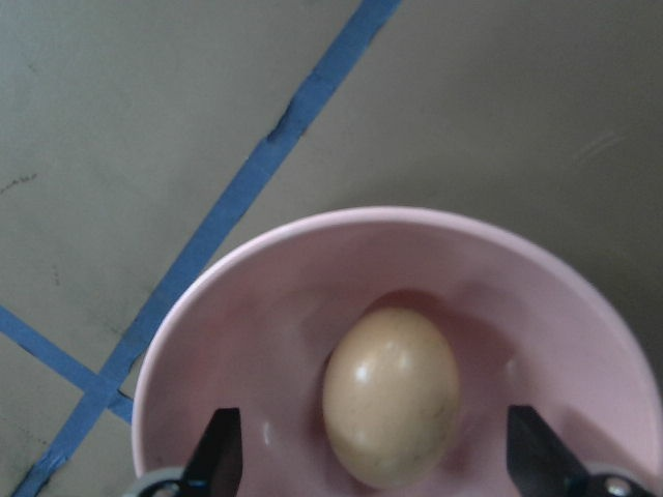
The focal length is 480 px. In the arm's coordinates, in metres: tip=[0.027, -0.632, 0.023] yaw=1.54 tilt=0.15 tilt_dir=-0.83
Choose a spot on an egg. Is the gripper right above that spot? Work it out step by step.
Egg: at (390, 387)
Spot straight below the gripper: (371, 422)
Offset right in the picture: about 0.006 m
Offset up in the picture: about 0.020 m
Picture right, in the arm's axes = (cos(yaw), sin(yaw)) = (cos(1.54), sin(1.54)) = (0.031, 1.000)
Picture up, in the arm's axes = (-sin(yaw), cos(yaw)) = (-1.000, 0.031)
Move = offset right * picture right + offset up * picture up = 0.006 * (0.031, 1.000) + 0.020 * (-1.000, 0.031) = (-0.020, 0.007) m
New position = tip + move = (0.027, -0.632) + (-0.020, 0.007) = (0.007, -0.625) m
Distance to move = sqrt((-0.020)^2 + 0.007^2) = 0.021 m
Lined up (within 0.02 m)? 0.021 >= 0.02, so no
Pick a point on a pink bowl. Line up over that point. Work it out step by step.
Pink bowl: at (247, 341)
Spot straight below the gripper: (371, 422)
Offset right in the picture: about -0.041 m
Offset up in the picture: about 0.028 m
Picture right, in the arm's axes = (cos(yaw), sin(yaw)) = (cos(1.54), sin(1.54)) = (0.031, 1.000)
Picture up, in the arm's axes = (-sin(yaw), cos(yaw)) = (-1.000, 0.031)
Move = offset right * picture right + offset up * picture up = -0.041 * (0.031, 1.000) + 0.028 * (-1.000, 0.031) = (-0.029, -0.040) m
New position = tip + move = (0.027, -0.632) + (-0.029, -0.040) = (-0.002, -0.672) m
Distance to move = sqrt((-0.029)^2 + (-0.040)^2) = 0.049 m
Already lined up (within 0.02 m)? 0.049 >= 0.02, so no
